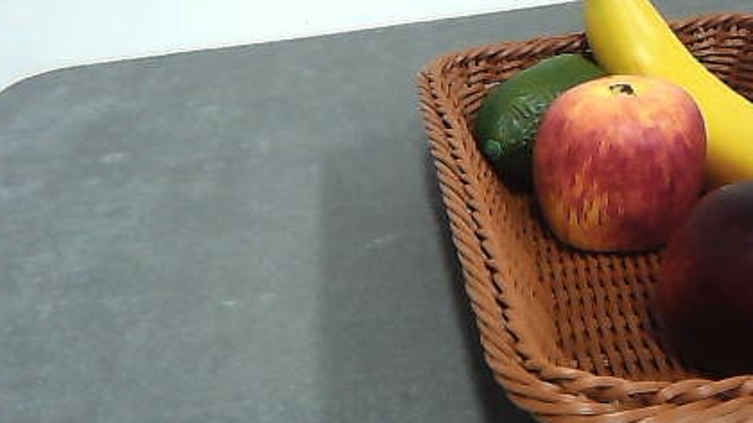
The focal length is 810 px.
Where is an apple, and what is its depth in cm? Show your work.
Location: (621, 144)
Endpoints: (619, 76), (619, 250)
Size in pixels = 250 − 76 = 174 px
Actual size ≈ 7.1 cm
Depth = focal length × actual size / size in pixels = 810 × 7.1 / 174 = 33.1 cm
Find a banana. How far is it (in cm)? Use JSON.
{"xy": [752, 144], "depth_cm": 34.1}
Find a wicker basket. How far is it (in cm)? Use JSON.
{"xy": [572, 350], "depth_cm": 30.1}
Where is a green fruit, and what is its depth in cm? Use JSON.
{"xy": [513, 110], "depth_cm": 38.0}
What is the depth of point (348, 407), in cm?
30.4
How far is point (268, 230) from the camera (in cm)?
42.4
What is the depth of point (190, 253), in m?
0.413
